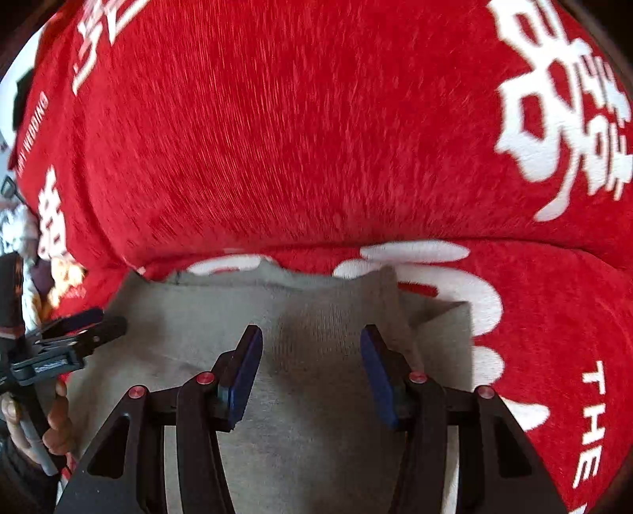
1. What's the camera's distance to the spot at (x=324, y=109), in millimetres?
110
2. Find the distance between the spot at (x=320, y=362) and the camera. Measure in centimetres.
15.8
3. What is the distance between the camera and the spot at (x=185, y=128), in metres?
0.133
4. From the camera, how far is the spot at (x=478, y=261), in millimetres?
170
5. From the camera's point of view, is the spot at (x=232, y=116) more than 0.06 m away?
Yes.
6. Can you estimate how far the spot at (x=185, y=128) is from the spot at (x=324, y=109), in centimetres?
9.8
